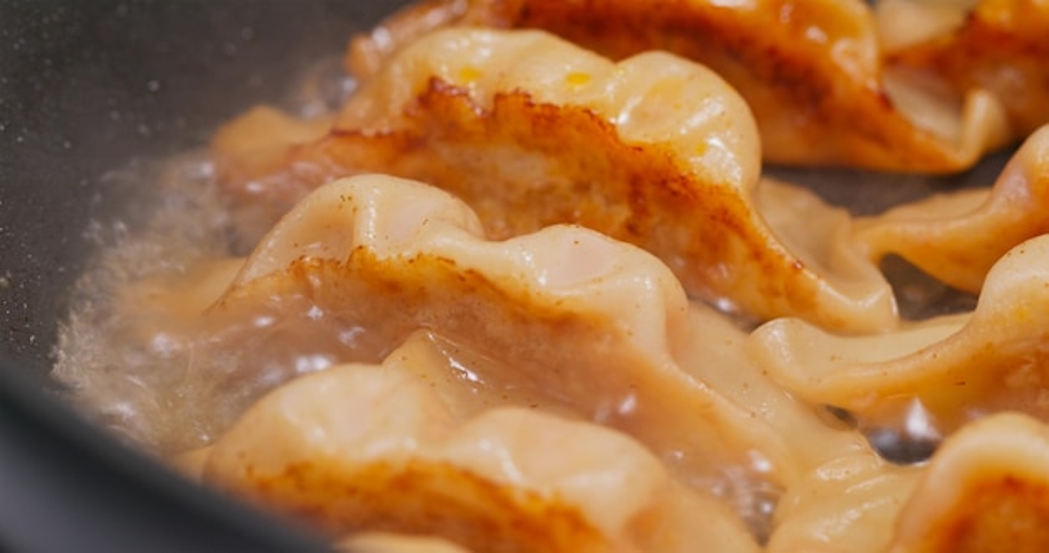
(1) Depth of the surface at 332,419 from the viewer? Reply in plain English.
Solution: It's 20.4 centimeters away.
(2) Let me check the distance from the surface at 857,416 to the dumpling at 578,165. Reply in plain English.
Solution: About 4.7 centimeters.
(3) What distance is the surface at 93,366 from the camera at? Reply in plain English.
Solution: 23.9 centimeters, roughly.
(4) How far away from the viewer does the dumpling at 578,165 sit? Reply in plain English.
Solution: Somewhere near 25.0 centimeters.
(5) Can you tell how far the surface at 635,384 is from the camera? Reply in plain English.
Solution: The camera is 22.6 centimeters from the surface at 635,384.
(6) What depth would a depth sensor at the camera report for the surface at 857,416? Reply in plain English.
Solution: The depth is 23.6 centimeters.
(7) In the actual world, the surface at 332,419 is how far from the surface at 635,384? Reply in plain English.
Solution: They're about 3.9 centimeters apart.
